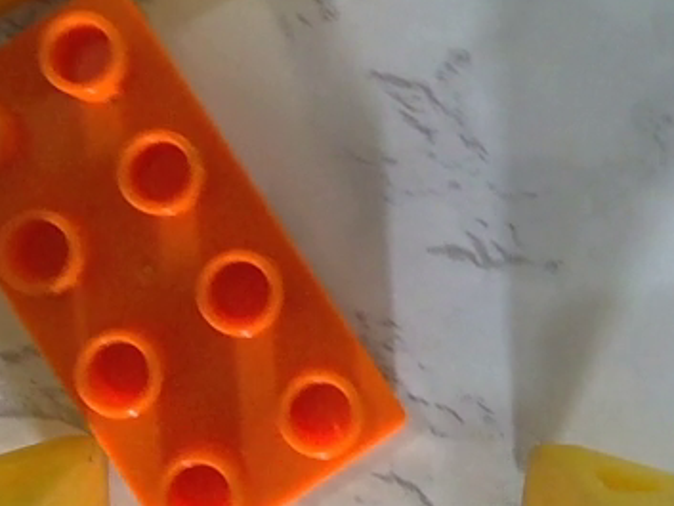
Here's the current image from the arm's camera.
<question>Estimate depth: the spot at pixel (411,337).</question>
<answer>3.9 inches</answer>
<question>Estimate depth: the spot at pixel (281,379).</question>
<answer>3.4 inches</answer>
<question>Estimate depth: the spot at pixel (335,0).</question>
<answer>3.8 inches</answer>
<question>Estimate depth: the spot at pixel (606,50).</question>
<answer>3.9 inches</answer>
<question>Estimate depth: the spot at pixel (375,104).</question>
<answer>3.8 inches</answer>
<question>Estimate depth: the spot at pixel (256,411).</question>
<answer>3.4 inches</answer>
